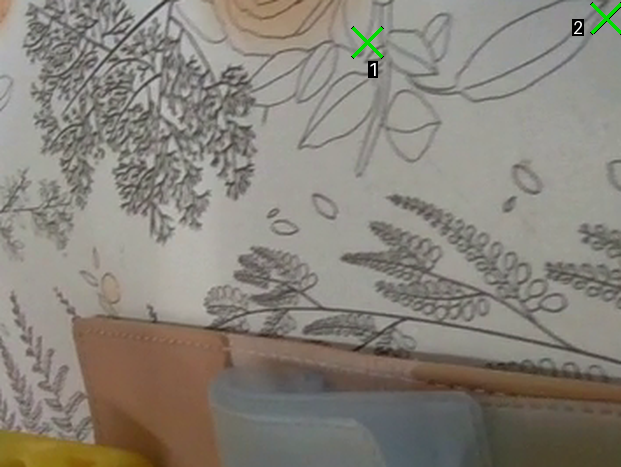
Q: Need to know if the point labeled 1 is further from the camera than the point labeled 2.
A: yes
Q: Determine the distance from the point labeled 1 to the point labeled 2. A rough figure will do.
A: 34 mm
